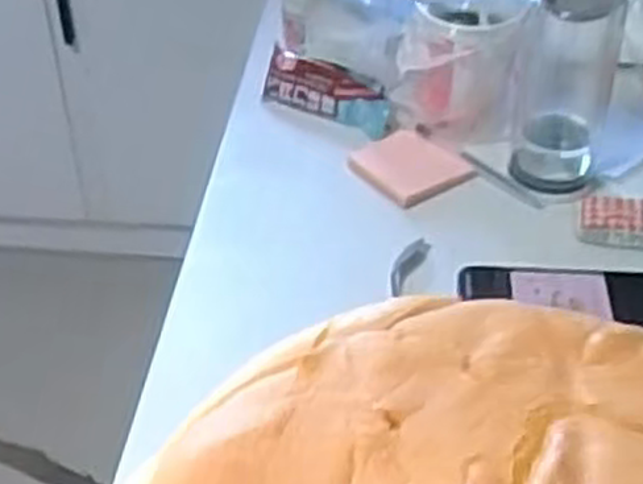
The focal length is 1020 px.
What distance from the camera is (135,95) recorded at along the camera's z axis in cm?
170.5

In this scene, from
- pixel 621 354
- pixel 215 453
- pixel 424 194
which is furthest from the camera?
pixel 424 194

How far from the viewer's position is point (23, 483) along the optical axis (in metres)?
1.536

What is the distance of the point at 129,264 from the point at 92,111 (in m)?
0.351

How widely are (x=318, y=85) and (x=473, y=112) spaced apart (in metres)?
0.142

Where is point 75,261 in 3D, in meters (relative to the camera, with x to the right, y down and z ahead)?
(-0.481, 0.039, 1.984)

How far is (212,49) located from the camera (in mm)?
1618

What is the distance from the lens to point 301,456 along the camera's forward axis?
264 millimetres

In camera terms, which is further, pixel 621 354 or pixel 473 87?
pixel 473 87

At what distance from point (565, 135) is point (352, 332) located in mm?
596

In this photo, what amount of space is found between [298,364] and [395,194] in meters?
0.554

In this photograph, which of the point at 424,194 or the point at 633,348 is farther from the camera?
the point at 424,194

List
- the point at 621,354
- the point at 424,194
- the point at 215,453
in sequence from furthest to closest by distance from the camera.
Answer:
1. the point at 424,194
2. the point at 621,354
3. the point at 215,453

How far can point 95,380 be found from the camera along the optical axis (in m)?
2.109

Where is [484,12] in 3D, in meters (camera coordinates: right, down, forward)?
(0.133, -0.189, 0.842)

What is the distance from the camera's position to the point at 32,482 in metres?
1.542

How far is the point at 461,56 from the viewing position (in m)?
0.819

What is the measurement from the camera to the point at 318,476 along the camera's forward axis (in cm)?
26.0

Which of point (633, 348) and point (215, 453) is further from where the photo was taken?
point (633, 348)

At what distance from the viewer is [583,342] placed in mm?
294

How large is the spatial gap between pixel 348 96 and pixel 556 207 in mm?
204

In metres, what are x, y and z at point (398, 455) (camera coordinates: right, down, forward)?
(0.019, 0.054, 0.264)

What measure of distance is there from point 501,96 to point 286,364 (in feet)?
1.929
